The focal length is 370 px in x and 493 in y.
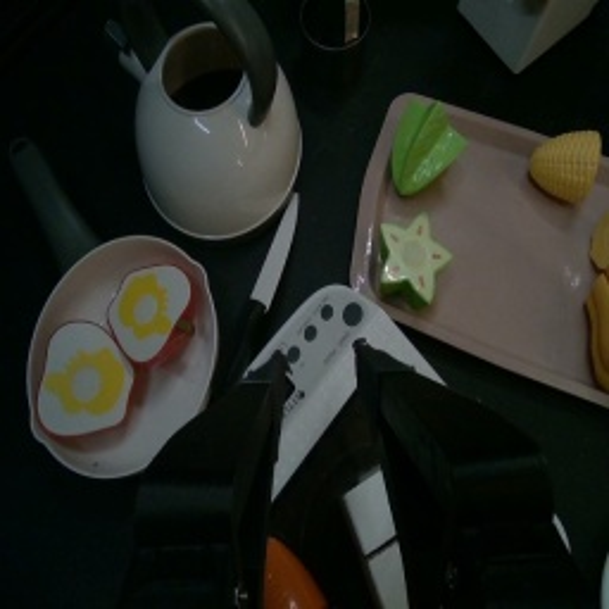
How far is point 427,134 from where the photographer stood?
254mm

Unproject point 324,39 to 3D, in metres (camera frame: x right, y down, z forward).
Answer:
(0.015, -0.163, 0.299)

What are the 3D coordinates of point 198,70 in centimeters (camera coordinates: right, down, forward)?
(-7.2, -12.0, 25.0)

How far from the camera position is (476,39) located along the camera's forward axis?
31.3 centimetres

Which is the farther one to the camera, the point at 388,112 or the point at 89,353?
the point at 388,112

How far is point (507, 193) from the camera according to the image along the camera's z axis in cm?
27.3

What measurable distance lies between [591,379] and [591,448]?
0.033 m

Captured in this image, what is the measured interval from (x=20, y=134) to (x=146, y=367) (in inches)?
8.13

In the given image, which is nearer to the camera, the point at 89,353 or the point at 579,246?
the point at 89,353

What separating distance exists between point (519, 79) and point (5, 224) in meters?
0.408

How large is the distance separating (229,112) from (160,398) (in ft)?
0.439

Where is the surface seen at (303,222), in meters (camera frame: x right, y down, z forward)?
(-0.002, -0.046, 0.270)

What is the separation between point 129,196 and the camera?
27.7 centimetres

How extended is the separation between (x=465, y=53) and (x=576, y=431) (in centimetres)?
23.4

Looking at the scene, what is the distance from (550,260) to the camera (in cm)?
25.8

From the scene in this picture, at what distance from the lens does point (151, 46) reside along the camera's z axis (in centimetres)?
22.1

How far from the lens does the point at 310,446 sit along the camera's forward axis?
20.3 centimetres

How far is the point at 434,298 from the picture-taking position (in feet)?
0.827

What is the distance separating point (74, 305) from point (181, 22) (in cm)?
21.6

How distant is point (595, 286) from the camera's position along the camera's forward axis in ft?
0.792
